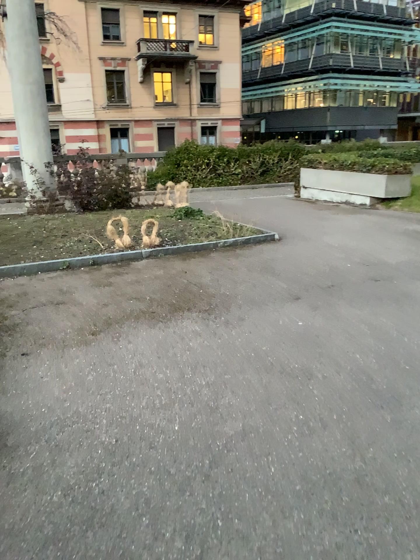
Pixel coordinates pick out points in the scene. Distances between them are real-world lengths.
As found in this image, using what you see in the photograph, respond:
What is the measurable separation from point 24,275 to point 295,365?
314 centimetres

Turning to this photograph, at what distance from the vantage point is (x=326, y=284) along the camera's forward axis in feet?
13.7

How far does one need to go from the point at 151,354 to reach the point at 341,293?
5.86ft

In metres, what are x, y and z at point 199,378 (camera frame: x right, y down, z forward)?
(-0.06, 0.62, 2.75)

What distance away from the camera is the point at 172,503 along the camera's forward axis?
6.08 feet

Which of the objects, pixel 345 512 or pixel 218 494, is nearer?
pixel 345 512

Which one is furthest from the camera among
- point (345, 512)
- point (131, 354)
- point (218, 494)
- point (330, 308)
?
point (330, 308)

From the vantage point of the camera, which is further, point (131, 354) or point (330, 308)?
point (330, 308)

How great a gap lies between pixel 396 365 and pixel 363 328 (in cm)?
54

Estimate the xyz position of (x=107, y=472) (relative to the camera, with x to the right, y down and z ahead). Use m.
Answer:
(-0.45, 0.87, 2.03)

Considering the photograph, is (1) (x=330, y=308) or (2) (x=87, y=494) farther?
(1) (x=330, y=308)

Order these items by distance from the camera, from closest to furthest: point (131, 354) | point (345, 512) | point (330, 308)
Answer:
1. point (345, 512)
2. point (131, 354)
3. point (330, 308)

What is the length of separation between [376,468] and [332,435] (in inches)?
10.3

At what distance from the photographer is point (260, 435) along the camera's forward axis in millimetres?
2230

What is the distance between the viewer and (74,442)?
2232mm

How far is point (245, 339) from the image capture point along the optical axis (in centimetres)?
323

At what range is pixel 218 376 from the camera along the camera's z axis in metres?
2.77

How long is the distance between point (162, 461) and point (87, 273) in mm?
3003

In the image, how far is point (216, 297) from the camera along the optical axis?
4.00 metres

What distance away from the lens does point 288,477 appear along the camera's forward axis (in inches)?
77.2

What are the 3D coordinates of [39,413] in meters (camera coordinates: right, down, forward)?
(-0.90, 0.74, 2.47)

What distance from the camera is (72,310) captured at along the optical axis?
3.83m

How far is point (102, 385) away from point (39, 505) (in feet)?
2.94
